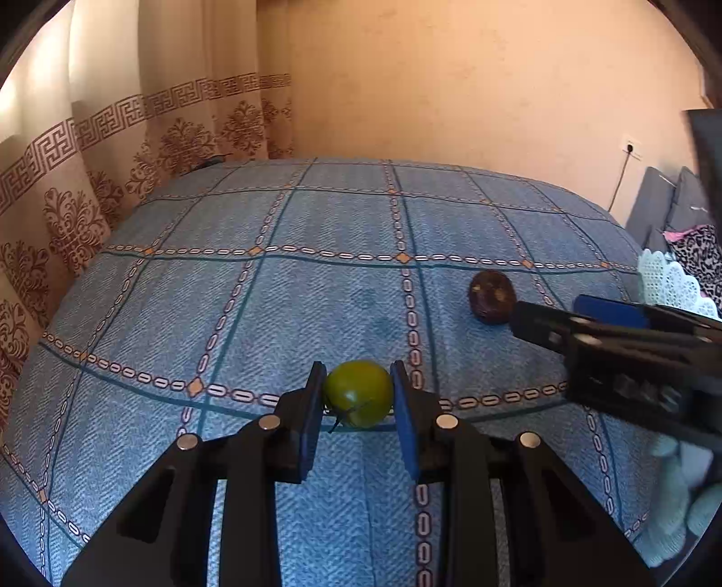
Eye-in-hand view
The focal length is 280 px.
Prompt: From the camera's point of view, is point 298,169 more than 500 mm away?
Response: no

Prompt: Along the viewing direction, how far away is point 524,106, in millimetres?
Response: about 727 mm

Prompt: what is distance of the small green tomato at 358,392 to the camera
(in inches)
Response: about 4.0 in

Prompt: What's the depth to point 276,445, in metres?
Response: about 0.069 m

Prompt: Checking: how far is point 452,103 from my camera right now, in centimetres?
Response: about 78.3 cm

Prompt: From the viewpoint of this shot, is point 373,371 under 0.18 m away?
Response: yes

